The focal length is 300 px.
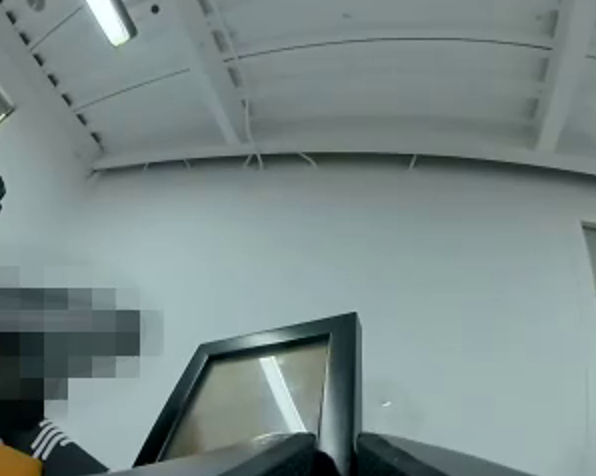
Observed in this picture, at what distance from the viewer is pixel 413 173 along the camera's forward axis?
6.028 ft

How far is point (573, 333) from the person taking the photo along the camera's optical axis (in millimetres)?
947

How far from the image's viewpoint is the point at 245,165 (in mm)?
2459

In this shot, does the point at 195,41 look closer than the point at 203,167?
Yes

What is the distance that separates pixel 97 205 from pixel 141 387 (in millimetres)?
2238

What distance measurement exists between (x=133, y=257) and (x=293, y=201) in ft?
4.024

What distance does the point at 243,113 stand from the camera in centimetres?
207.8

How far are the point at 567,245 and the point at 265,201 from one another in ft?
6.069

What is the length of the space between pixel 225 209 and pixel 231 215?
98 mm

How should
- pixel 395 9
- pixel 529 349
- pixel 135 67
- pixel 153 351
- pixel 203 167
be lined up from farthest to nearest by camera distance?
pixel 203 167
pixel 135 67
pixel 153 351
pixel 395 9
pixel 529 349

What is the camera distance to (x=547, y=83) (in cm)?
114.7

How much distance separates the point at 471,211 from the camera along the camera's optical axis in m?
1.559

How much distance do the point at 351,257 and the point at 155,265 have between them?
51.30 inches

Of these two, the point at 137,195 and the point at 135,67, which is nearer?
the point at 135,67

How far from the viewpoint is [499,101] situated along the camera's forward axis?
137.1 centimetres

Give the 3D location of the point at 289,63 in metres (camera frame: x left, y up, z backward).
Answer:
(0.069, 1.025, -1.696)

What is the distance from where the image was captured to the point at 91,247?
239.2cm

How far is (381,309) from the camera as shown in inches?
51.36

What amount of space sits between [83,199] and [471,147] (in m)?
3.674

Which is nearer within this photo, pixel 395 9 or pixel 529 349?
pixel 529 349

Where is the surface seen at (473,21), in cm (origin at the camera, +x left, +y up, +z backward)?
(-77.7, 105.9, -115.8)

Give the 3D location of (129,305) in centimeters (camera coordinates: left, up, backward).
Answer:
(108.0, -39.4, -178.4)

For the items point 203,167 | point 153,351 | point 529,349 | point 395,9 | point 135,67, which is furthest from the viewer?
point 203,167
